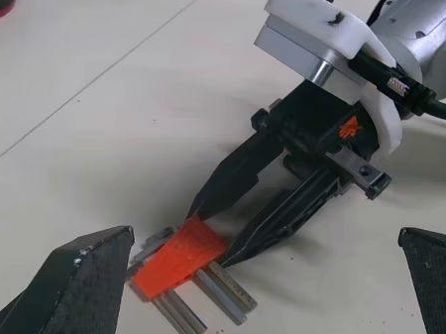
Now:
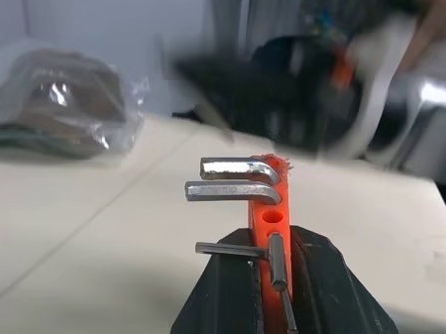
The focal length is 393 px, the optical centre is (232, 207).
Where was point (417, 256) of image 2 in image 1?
out of view
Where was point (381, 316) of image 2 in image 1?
on the gripper
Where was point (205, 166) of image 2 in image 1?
moved
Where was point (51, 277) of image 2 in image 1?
[134, 70]
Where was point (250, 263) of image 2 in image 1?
on the gripper
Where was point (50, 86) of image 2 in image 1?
out of view
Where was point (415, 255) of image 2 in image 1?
out of view
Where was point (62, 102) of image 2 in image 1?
out of view
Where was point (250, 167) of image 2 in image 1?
moved
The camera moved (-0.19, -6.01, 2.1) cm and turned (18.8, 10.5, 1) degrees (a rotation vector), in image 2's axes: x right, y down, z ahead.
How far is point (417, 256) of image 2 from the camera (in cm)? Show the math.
Same point in image 1: out of view, so can't triangulate
Depth ≈ 40.2 cm
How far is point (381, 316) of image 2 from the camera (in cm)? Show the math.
Same point in image 1: it moves with the camera, so can't triangulate
Depth ≈ 6.7 cm
